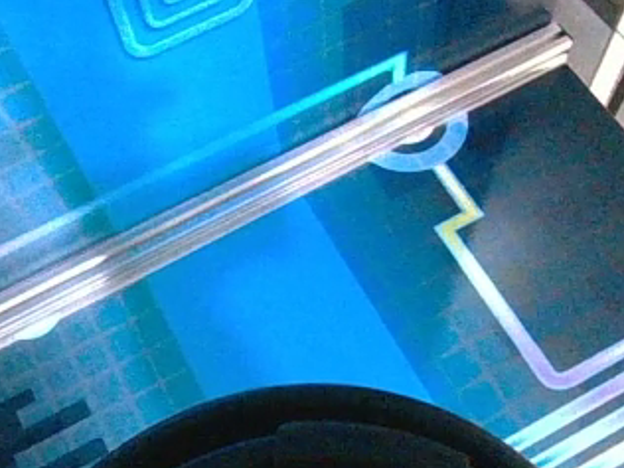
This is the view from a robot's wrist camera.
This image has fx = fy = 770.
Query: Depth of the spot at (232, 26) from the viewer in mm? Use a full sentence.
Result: The spot at (232, 26) sits 656 mm from the camera.
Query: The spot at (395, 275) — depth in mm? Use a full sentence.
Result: The scene depth at the spot at (395, 275) is 789 mm.
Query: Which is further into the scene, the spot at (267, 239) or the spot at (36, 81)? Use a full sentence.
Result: Comparing the spot at (36, 81) and the spot at (267, 239), the more distant object is the spot at (267, 239).
